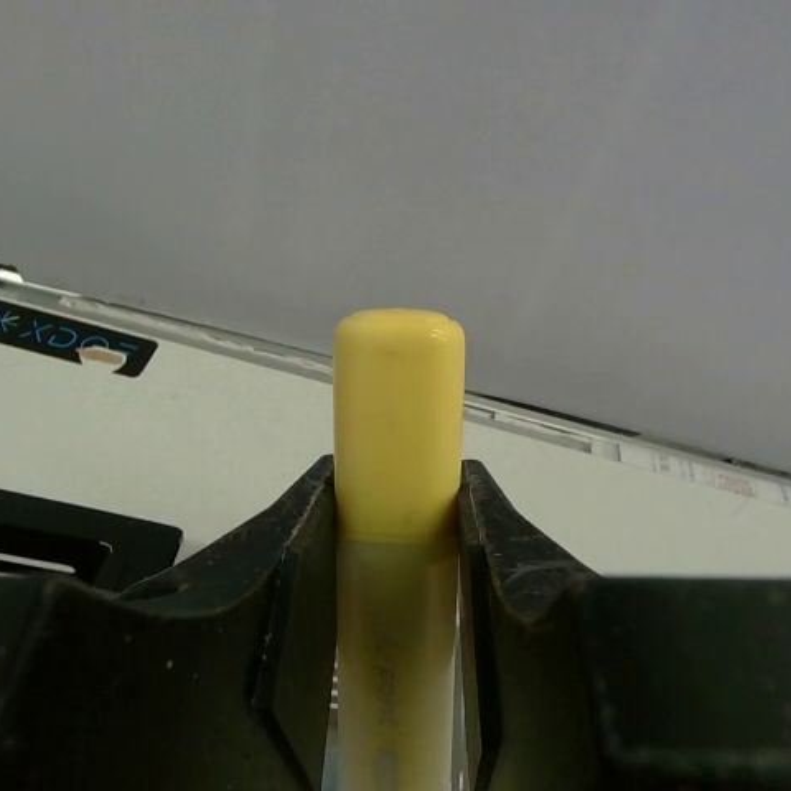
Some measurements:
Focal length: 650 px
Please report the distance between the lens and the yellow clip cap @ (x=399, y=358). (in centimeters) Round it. 11
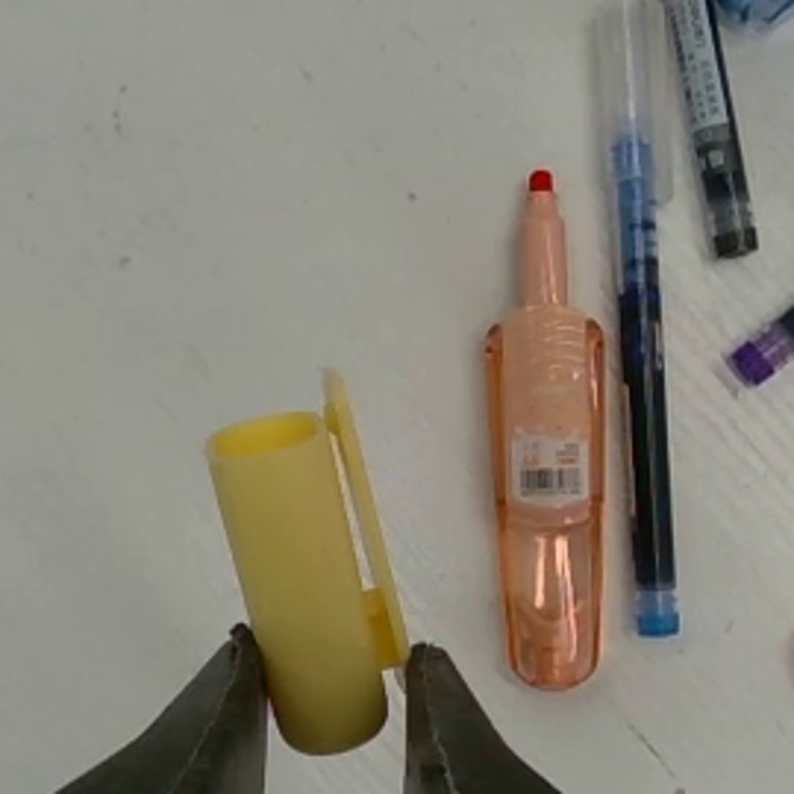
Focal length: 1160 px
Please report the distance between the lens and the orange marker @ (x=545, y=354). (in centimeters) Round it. 26
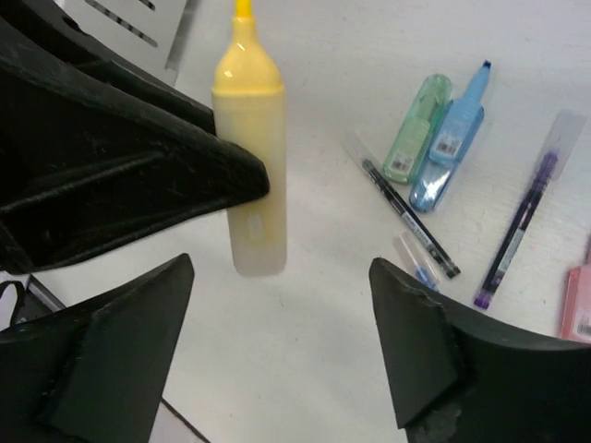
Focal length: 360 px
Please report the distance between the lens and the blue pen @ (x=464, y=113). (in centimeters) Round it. 26
